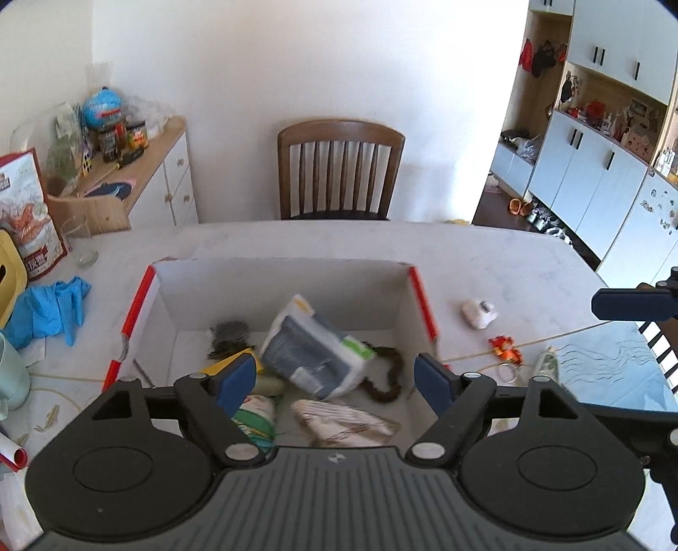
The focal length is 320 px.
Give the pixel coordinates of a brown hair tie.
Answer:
[391, 375]

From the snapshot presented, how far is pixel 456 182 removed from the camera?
1.32 m

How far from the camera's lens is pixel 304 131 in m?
0.96

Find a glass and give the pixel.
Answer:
(83, 243)

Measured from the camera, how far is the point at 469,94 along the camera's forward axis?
102.5cm

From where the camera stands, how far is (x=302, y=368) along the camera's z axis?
0.960 ft

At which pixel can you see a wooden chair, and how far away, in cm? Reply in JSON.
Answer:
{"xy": [339, 169], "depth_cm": 112.6}

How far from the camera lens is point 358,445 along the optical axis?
0.23 m

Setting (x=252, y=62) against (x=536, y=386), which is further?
(x=252, y=62)

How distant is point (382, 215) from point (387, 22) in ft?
2.47

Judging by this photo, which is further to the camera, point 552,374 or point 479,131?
point 479,131

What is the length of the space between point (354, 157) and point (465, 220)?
28.25 inches

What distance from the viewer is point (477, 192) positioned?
1384 mm

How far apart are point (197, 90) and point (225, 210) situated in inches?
19.58

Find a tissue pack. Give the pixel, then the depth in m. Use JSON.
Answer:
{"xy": [312, 350], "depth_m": 0.298}

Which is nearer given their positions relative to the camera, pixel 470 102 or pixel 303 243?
pixel 303 243

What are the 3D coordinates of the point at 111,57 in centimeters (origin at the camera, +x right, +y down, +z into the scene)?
(-75.9, -76.1, 66.1)

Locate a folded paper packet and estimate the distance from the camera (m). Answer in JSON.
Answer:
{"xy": [343, 422], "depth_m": 0.242}

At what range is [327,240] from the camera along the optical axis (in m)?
0.52

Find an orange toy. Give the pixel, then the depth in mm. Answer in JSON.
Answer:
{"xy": [504, 348], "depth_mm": 372}

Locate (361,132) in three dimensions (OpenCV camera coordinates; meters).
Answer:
(0.090, -0.516, 1.010)

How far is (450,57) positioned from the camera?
909 millimetres

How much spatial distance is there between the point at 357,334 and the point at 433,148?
1082 millimetres
